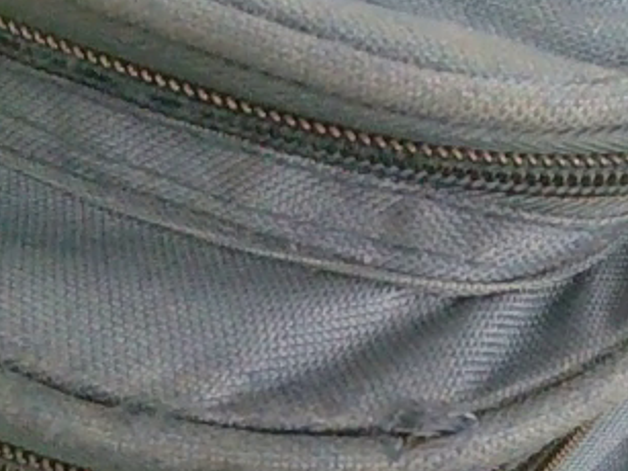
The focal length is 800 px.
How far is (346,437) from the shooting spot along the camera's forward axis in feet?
0.285

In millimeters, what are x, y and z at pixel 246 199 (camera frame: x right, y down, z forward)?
(-7, -4, 90)

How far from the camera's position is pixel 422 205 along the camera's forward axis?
3.51 inches

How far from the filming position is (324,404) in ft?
0.287

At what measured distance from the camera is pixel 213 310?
0.090 metres

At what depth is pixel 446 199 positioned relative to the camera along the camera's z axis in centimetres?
8.9

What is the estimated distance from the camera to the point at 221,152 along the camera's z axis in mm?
91

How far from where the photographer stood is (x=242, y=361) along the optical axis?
8.8 cm

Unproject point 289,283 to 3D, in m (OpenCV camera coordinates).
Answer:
(-0.003, 0.005, 0.090)

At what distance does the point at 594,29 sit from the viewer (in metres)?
0.090

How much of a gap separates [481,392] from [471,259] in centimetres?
1.5

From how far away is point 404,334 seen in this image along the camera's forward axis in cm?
9.0

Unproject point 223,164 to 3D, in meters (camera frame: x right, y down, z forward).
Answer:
(-0.010, -0.008, 0.091)
